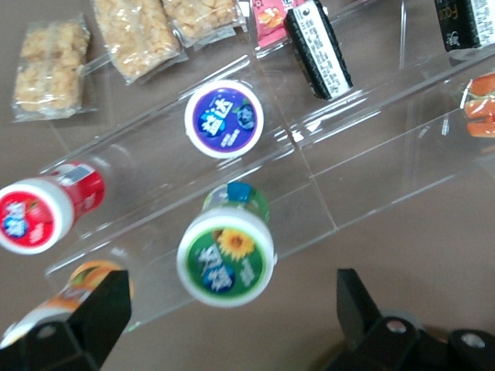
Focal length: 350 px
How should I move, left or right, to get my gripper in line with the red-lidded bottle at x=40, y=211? My answer: left.
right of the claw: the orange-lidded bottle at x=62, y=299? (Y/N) N
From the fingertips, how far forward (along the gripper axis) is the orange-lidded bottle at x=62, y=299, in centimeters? Around 6.9 cm to go.
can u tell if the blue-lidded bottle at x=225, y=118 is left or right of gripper left
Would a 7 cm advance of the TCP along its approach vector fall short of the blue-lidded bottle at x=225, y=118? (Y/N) Y
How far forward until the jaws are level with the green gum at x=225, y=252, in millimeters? Estimated 40 mm.
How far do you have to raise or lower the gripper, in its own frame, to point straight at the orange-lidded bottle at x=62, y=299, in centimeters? It's 5.3 cm down in the gripper's frame.
